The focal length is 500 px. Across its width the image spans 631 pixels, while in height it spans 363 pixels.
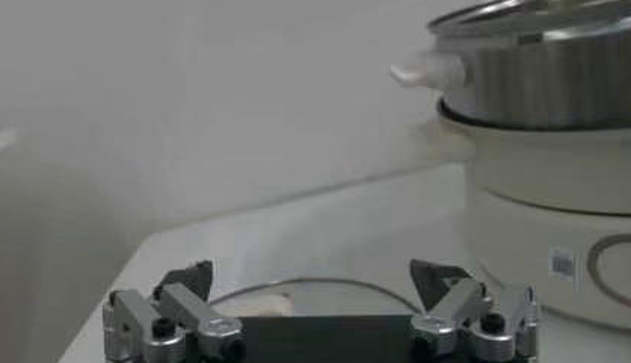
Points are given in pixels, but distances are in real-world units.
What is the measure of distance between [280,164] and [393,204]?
0.19 metres

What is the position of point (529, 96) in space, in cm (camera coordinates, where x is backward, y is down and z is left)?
(-31.8, -5.4, -13.4)

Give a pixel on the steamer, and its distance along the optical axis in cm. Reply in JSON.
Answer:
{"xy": [615, 67], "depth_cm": 27.7}

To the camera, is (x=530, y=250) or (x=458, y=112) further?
(x=458, y=112)

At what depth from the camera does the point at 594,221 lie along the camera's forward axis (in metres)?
0.32

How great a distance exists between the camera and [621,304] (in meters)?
0.33

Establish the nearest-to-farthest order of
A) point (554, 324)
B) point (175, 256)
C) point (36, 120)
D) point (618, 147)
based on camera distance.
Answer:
point (618, 147) → point (554, 324) → point (175, 256) → point (36, 120)

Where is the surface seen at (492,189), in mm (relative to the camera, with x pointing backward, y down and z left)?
(-381, 6, -132)

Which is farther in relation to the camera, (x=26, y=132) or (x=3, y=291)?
(x=3, y=291)

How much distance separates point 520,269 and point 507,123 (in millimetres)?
114

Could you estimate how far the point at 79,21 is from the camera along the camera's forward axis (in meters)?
0.66

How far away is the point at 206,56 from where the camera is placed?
2.238 feet

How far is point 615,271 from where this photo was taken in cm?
32.4

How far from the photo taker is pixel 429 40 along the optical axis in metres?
0.68

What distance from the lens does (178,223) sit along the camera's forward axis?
2.487 ft

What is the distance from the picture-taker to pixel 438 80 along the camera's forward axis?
0.36 meters

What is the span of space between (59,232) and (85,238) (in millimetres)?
42

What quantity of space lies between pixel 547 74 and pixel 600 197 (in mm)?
83
